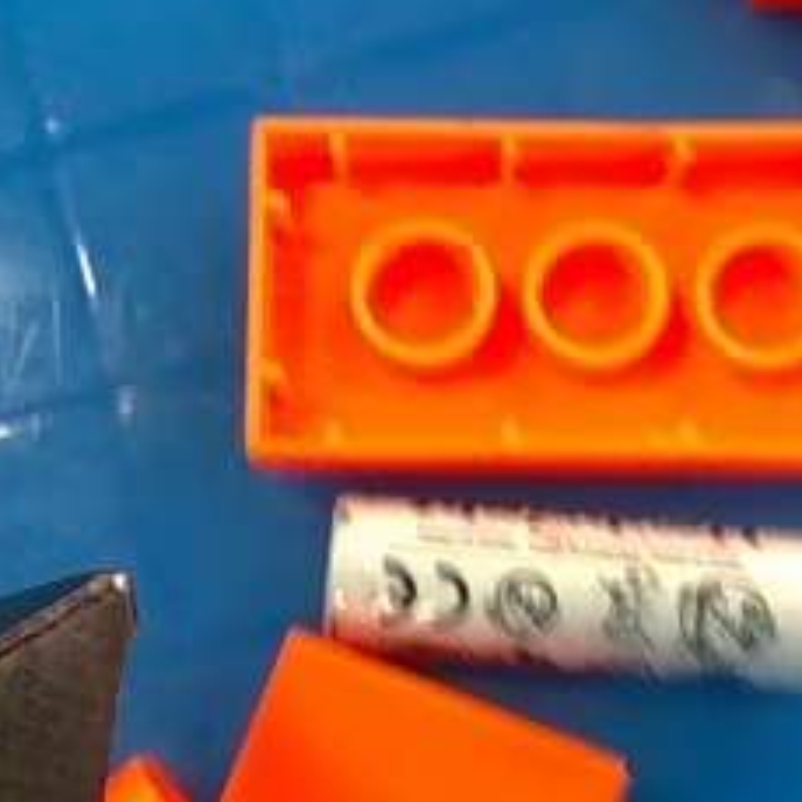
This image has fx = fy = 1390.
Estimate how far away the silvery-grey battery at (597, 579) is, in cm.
12.0
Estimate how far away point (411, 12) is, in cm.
14.0
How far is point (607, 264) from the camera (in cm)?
12.6
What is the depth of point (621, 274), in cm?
12.6
